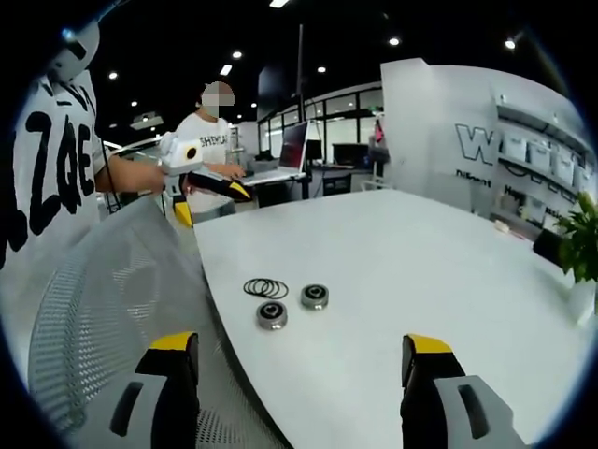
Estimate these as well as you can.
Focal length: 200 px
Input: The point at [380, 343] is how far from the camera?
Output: 7.9 inches
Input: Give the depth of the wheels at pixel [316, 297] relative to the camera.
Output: 10.6 inches
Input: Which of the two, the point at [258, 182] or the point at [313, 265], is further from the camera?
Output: the point at [258, 182]
